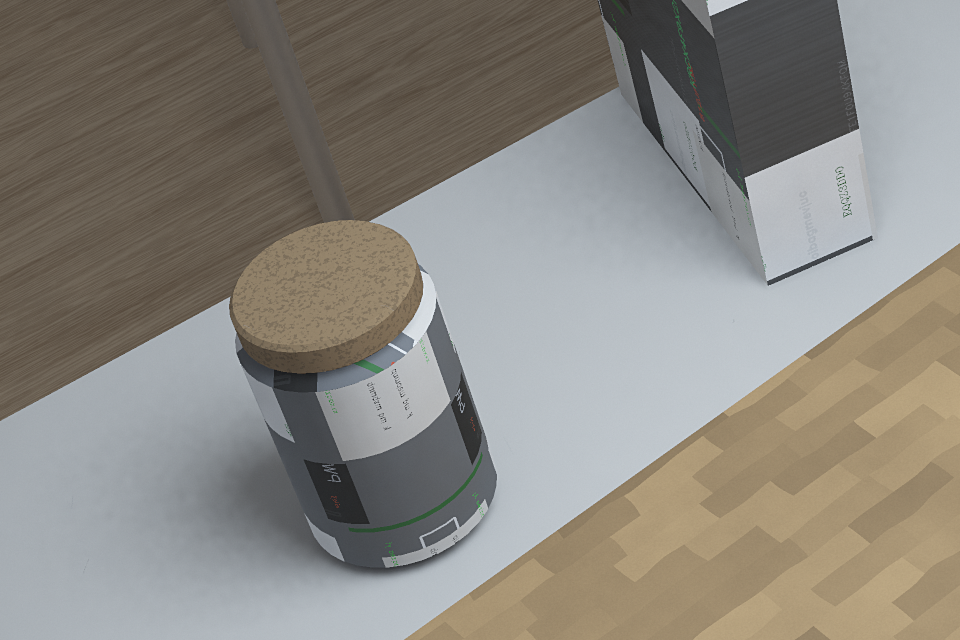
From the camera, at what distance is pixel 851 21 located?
115.7cm

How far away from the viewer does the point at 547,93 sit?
2.278m

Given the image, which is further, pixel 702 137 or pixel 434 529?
pixel 702 137

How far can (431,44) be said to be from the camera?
238.9cm

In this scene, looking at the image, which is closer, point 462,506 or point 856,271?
point 462,506

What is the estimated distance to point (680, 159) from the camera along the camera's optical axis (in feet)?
3.575

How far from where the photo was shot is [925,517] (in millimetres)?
907

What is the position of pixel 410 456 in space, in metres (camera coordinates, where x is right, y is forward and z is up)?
(-0.027, 0.913, -0.053)

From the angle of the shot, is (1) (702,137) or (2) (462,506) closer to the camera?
(2) (462,506)

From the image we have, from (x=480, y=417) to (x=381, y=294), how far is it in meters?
0.140

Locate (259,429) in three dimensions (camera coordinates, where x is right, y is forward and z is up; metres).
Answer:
(-0.098, 1.039, -0.049)

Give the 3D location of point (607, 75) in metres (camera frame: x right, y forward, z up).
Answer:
(0.124, 2.276, 0.239)

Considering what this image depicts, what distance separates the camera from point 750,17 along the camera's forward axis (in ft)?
3.081

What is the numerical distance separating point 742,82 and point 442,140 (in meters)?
1.316

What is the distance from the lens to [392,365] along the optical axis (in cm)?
88.5

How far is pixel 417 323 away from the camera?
89.4cm

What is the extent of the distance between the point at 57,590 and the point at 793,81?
1.241 feet

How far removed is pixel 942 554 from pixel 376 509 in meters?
0.221

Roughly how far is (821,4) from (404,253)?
0.202m

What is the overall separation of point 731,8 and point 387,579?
0.270 m

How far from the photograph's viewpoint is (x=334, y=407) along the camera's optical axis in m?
0.889
